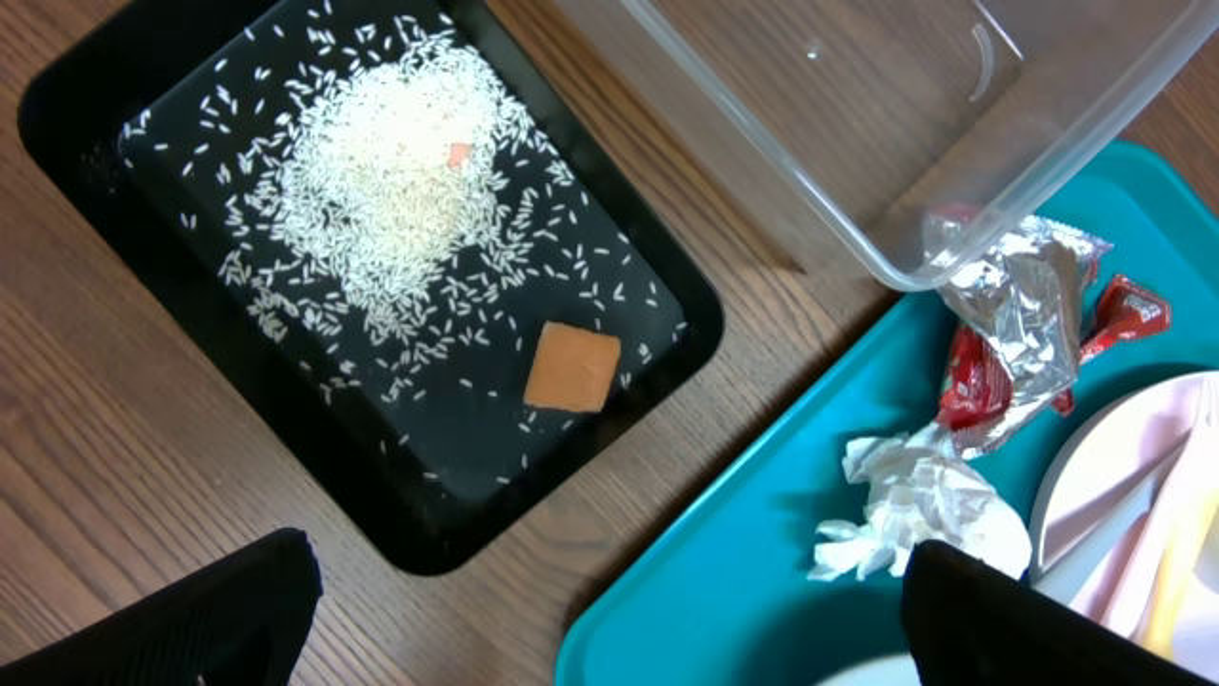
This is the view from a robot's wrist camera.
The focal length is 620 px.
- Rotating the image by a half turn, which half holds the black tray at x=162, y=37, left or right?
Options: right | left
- right
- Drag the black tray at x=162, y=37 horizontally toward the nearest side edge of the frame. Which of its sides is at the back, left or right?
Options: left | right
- right
